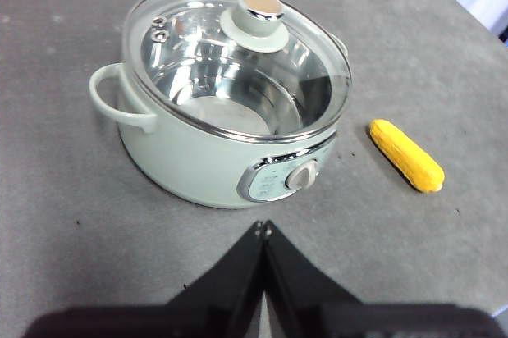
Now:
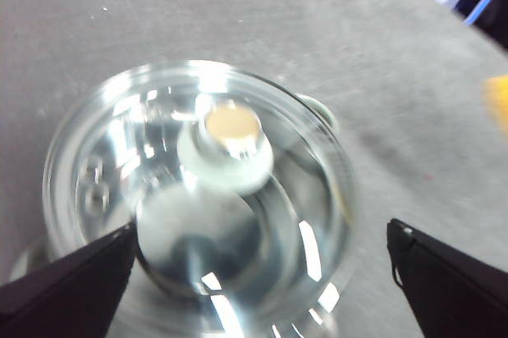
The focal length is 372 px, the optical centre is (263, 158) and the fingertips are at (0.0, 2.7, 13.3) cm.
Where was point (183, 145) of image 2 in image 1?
[225, 20]
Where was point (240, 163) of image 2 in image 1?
[263, 34]
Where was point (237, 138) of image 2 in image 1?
[263, 11]
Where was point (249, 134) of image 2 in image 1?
[273, 11]
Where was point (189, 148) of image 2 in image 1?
[229, 23]
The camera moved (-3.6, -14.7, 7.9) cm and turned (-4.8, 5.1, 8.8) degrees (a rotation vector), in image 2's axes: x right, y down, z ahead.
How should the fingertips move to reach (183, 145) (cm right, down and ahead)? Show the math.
Same point in image 1: (225, 20)
Lens distortion: small
With the camera's turn undone = (225, 20) rotated by (4.8, -5.1, -8.8) degrees = (165, -9)
Shift in y = -9 - 145 = -154 px
Pixels from centre = -9 - 158 = -167 px
Depth = (focal length × move down - pixels from centre × move ahead) / shift = (372 × (-14.7) - (-167) × 7.9) / (-154) = (-5468.4 - (-1319.3)) / (-154) = -4149.1 / (-154) = 26.9 cm
Right of the camera = (x - centre x) × depth / focal length = (183 - 263) × 26.9 / 372 = -5.8 cm
Down from the camera = (y - centre y) × depth / focal length = (145 - 158) × 26.9 / 372 = -0.9 cm
From the fingertips = (right, down, depth) - fingertips = (-5.8, -0.9, 26.9) - (0.0, 2.7, 13.3) = (-5.8, -3.6, 13.6) cm
If I closed now, would that point be between the fingertips? no
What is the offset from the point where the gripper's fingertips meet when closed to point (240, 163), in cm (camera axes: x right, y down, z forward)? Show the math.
Same point in image 1: (263, 34)
Lens distortion: small
With the camera's turn undone = (263, 34) rotated by (4.8, -5.1, -8.8) degrees = (207, 2)
Shift in y = 2 - 163 = -161 px
Pixels from centre = 2 - 158 = -156 px
Depth = (focal length × move down - pixels from centre × move ahead) / shift = (372 × (-14.7) - (-156) × 7.9) / (-161) = (-5468.4 - (-1232.4)) / (-161) = -4236 / (-161) = 26.3 cm
Right of the camera = (x - centre x) × depth / focal length = (240 - 263) × 26.3 / 372 = -1.6 cm
Down from the camera = (y - centre y) × depth / focal length = (163 - 158) × 26.3 / 372 = 0.4 cm
From the fingertips = (right, down, depth) - fingertips = (-1.6, 0.4, 26.3) - (0.0, 2.7, 13.3) = (-1.6, -2.3, 13.0) cm
If I closed now, would that point be between the fingertips? no
